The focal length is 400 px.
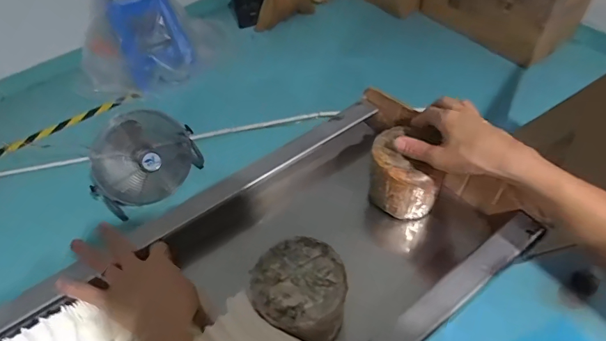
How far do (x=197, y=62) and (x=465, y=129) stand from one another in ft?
7.08

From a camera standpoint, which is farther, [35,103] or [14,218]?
[35,103]

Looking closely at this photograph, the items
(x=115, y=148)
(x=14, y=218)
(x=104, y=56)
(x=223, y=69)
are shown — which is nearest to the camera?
(x=115, y=148)

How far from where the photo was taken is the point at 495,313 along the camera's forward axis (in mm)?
1175

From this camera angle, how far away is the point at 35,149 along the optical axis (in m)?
2.08

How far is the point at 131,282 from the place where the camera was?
0.39m

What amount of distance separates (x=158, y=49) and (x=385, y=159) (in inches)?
80.36

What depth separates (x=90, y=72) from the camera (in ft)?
7.60

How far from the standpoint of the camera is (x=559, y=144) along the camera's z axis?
55.13 inches

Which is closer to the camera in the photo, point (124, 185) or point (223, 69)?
point (124, 185)

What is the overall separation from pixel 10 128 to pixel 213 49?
1307mm

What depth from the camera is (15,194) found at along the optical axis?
199.9 centimetres

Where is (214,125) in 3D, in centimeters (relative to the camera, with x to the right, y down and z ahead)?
(-59.0, -29.8, 262.7)

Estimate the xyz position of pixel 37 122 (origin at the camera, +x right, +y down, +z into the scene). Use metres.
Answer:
(-1.619, -0.295, 2.410)

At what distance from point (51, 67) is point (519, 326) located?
2.65 m

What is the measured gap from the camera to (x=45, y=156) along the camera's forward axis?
2054mm

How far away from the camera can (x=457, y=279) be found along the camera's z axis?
439 mm

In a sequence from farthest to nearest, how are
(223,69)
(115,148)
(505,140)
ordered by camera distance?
(223,69) > (115,148) > (505,140)

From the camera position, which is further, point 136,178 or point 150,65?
point 150,65

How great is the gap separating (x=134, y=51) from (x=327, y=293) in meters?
2.17

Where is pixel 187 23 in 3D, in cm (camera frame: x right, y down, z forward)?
(-64.7, -82.2, 220.7)

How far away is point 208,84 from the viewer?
8.019 ft

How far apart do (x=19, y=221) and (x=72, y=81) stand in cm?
86.5
